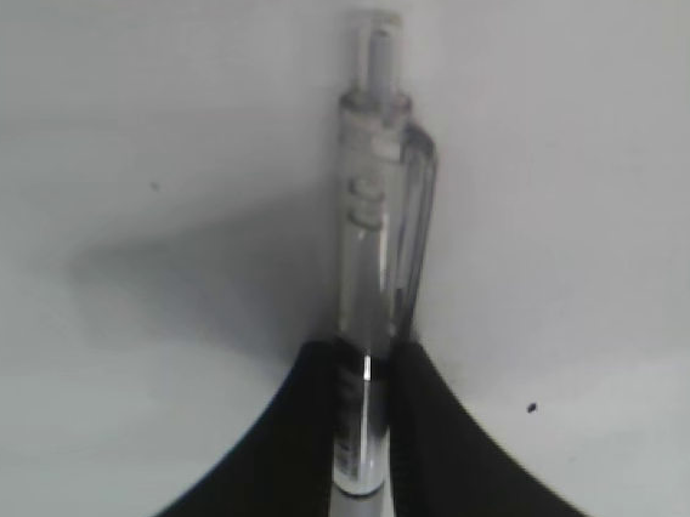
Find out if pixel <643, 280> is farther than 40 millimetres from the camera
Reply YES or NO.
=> YES
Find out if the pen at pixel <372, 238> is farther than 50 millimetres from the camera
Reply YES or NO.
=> YES
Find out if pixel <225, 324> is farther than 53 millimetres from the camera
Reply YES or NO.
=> YES
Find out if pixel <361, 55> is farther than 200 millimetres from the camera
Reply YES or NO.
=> NO
